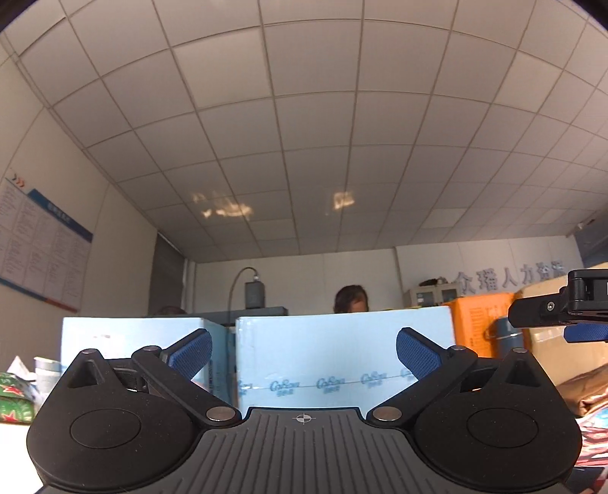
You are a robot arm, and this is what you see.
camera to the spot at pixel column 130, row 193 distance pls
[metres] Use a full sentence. The spot at pixel column 130, row 193 lies at roughly 2.67 metres from the camera.
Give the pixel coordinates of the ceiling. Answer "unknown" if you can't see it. column 304, row 114
